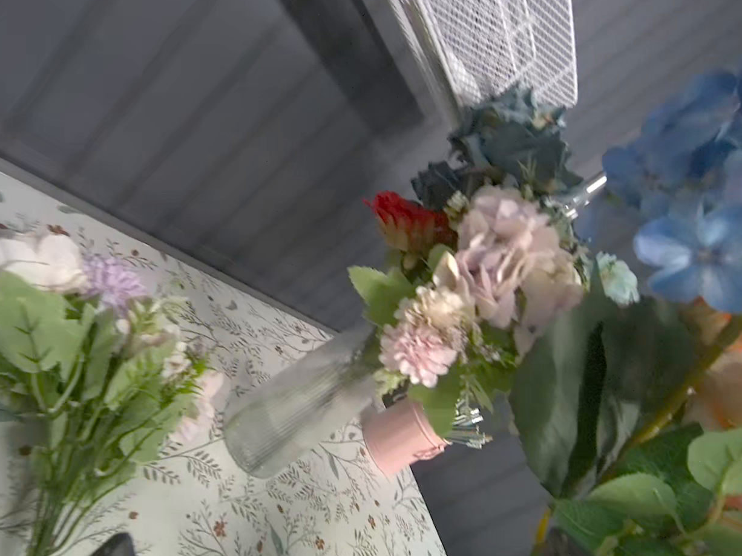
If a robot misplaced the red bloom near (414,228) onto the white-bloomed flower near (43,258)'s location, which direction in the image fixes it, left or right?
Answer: right
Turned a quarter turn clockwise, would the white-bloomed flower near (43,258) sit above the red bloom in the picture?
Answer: yes
